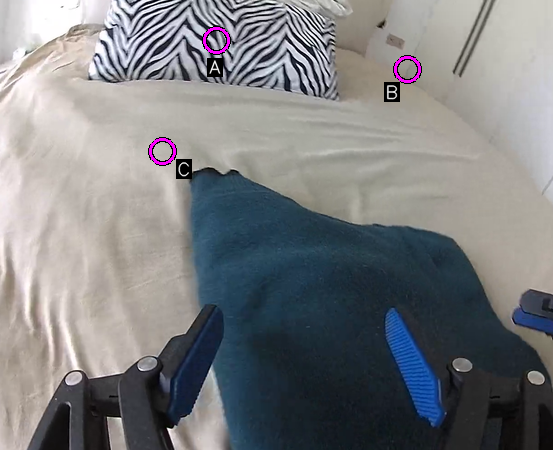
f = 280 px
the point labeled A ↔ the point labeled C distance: 383 millimetres
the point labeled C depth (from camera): 322 millimetres
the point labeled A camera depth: 526 millimetres
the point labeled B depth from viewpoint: 1930 millimetres
